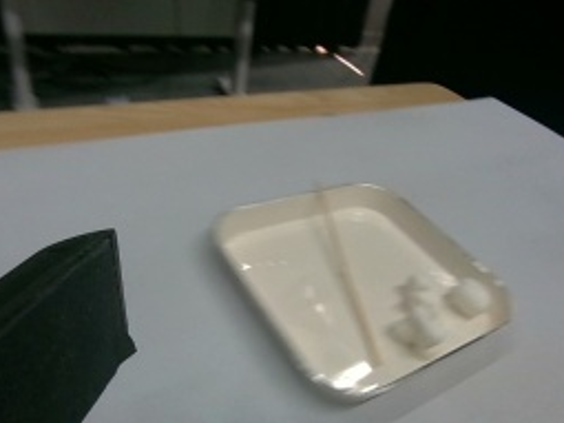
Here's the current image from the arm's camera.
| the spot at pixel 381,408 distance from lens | 232 mm. |
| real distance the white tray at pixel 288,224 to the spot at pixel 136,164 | 127 mm. |
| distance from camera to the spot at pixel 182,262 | 295 mm. |
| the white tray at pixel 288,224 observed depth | 337 mm. |
